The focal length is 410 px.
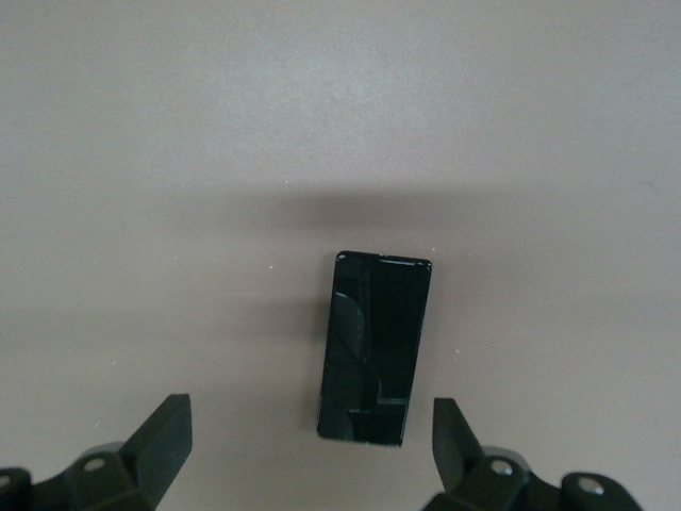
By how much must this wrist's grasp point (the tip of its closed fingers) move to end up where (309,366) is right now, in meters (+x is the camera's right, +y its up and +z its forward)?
(-0.017, -0.029, 0.168)

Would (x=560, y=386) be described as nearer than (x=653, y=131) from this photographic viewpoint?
No

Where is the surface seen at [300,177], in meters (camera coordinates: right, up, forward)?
(-0.030, 0.057, 0.295)

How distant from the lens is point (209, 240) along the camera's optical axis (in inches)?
12.05

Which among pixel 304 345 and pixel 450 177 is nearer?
pixel 450 177

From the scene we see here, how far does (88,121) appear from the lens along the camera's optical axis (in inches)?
11.22

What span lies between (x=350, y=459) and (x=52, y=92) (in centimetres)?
36.2

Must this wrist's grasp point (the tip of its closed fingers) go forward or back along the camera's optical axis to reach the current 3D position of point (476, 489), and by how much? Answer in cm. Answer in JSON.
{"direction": "back", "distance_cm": 6.7}

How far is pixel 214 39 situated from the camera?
272mm

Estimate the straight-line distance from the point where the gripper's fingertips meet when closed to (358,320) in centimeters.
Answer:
15.1

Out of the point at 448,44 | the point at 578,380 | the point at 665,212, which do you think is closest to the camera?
the point at 448,44

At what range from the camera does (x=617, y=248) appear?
307 mm

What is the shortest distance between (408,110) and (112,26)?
0.672ft

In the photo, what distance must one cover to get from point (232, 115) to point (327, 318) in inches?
6.46

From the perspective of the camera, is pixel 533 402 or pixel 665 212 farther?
pixel 533 402

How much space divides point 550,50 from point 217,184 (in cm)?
24.7

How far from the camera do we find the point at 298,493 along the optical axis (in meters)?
0.362

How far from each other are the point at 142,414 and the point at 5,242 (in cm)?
17.0

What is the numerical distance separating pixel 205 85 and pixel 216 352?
200 mm

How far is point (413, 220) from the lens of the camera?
0.303 metres

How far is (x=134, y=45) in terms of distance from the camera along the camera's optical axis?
273mm

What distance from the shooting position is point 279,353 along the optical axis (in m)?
0.329

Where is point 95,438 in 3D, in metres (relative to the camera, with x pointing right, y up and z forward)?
(-0.212, -0.154, 0.348)

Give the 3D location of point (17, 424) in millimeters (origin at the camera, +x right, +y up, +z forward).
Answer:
(-275, -141, 344)

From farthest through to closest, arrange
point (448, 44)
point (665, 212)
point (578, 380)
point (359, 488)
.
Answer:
point (359, 488) > point (578, 380) > point (665, 212) > point (448, 44)

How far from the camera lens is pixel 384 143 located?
28.9 centimetres

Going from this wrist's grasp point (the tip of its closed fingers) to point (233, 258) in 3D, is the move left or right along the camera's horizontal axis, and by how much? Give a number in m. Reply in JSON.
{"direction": "left", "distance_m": 0.072}
